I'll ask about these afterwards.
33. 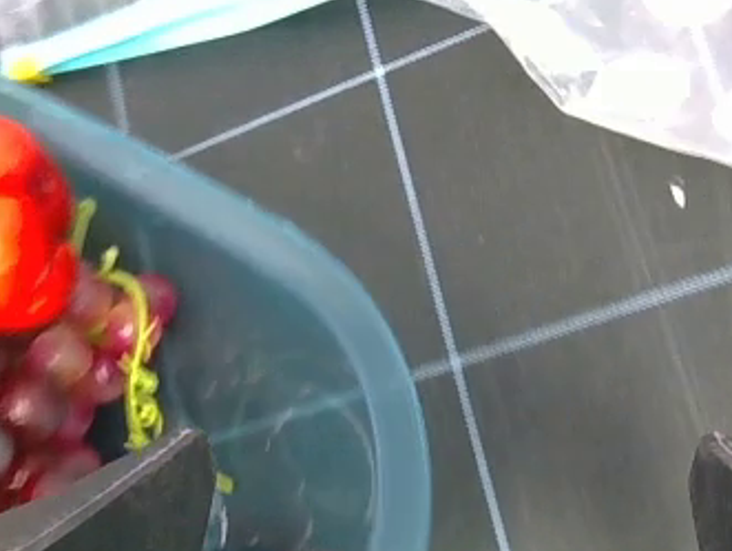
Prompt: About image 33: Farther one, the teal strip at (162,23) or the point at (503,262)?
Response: the teal strip at (162,23)

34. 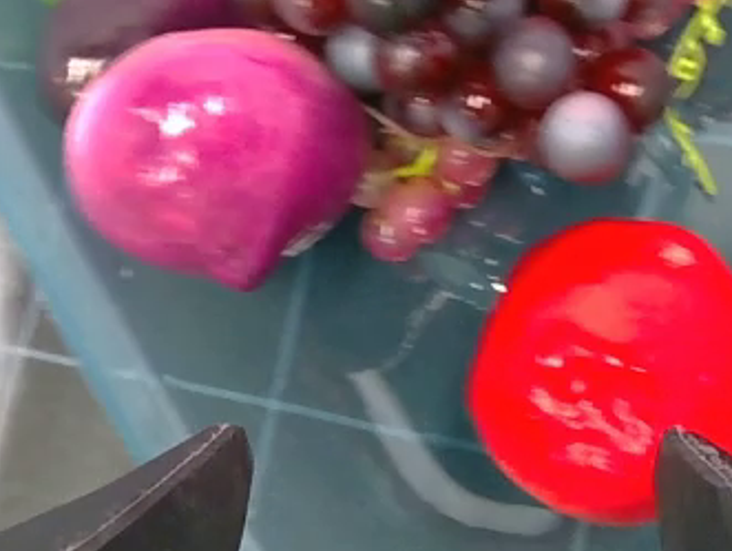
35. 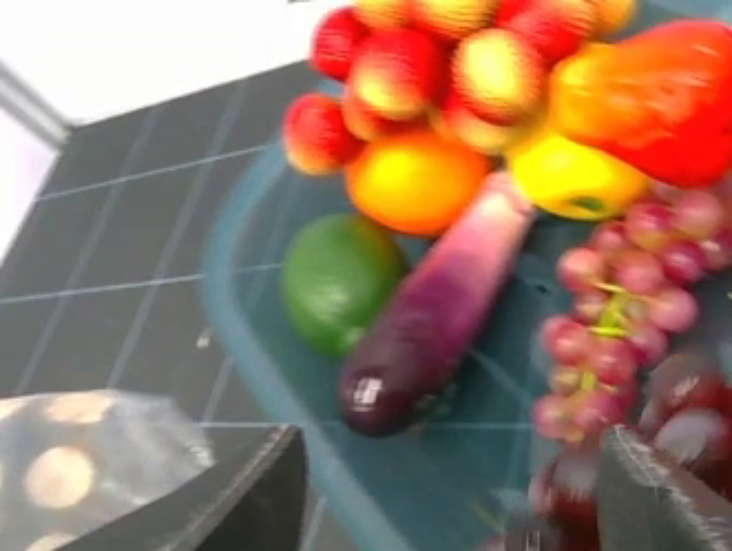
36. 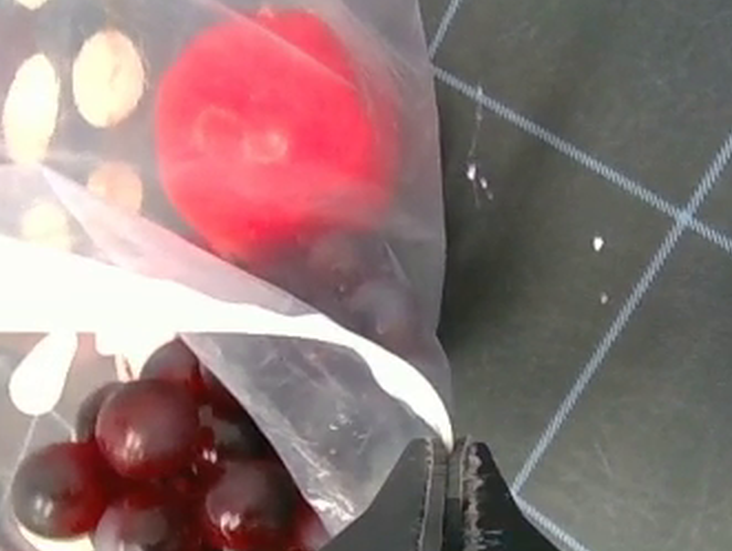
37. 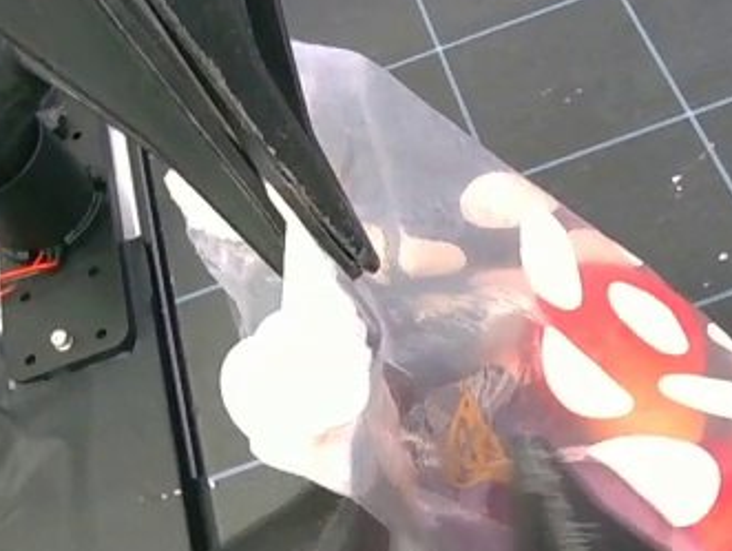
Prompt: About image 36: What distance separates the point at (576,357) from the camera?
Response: 27.3 cm

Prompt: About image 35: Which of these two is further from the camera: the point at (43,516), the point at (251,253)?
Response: the point at (251,253)

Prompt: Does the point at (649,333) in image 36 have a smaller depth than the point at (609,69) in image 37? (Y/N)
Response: Y

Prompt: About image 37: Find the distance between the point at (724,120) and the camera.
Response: 43.6 cm

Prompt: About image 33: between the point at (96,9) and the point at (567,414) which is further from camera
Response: the point at (96,9)

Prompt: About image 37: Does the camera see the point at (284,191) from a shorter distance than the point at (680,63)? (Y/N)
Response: Y

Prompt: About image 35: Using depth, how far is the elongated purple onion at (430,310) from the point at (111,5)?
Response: 48.3 cm

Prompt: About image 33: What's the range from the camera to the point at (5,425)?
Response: 25.1 cm

